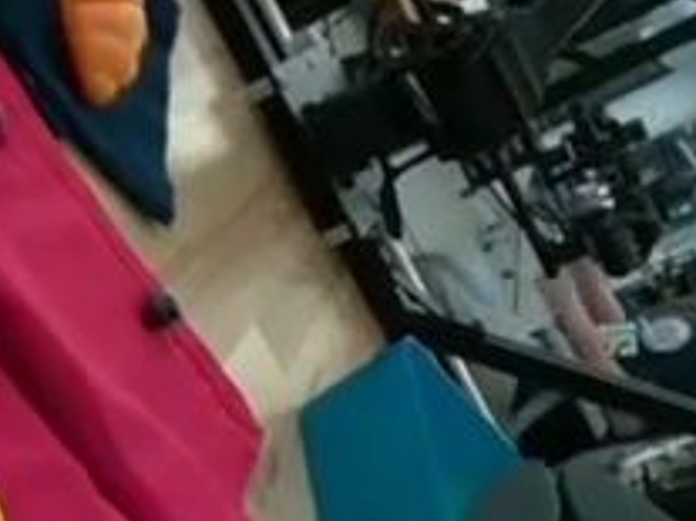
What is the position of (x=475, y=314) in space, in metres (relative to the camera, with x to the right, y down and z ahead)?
(0.097, 0.040, 0.808)

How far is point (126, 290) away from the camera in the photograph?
0.45m

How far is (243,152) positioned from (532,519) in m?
0.60

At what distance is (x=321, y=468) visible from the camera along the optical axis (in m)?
0.54

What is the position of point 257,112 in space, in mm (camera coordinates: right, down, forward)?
(-58, -97, 743)

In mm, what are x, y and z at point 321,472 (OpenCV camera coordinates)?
(-12, 105, 541)

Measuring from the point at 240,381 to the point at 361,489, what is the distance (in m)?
0.08

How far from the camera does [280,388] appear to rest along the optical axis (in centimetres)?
56.3

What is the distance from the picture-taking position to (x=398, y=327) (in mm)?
784

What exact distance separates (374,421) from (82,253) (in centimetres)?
17.4

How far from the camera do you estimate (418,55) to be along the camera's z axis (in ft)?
2.42

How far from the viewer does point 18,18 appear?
1.487 ft

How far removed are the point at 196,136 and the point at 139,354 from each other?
0.20 meters

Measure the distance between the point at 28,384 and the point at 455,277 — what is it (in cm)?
48.7

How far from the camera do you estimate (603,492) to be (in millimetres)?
95

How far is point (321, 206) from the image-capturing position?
0.76 meters

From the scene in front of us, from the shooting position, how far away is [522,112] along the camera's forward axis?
0.72 meters
